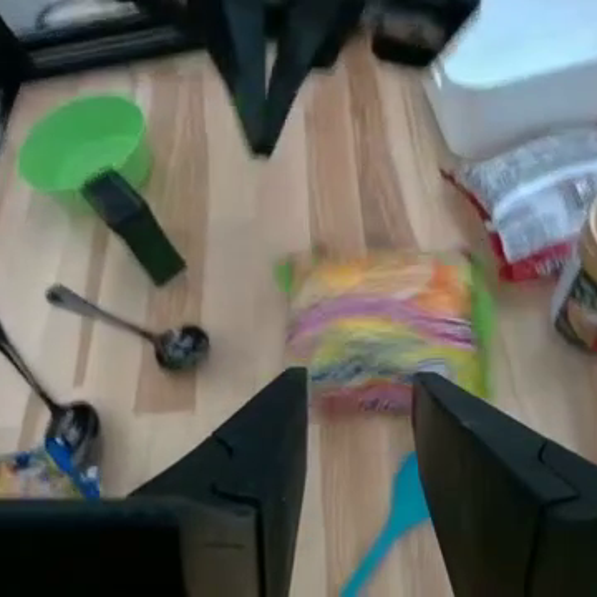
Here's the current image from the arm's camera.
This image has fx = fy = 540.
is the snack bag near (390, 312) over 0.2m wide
No

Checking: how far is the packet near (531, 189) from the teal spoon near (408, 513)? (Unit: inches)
Approx. 9.0in

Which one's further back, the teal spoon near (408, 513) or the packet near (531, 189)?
The packet

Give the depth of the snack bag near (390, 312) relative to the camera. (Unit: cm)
Approx. 34.2cm

